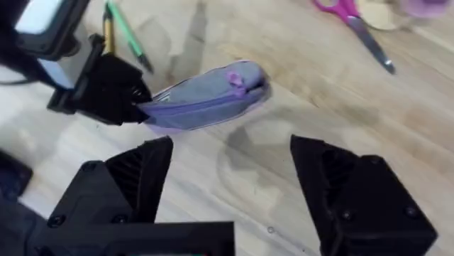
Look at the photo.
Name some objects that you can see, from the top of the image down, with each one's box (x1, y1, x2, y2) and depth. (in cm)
1. pink scissors: [313, 0, 395, 74], 42.3 cm
2. green pen: [106, 0, 153, 73], 46.3 cm
3. beige round object: [356, 0, 411, 30], 42.1 cm

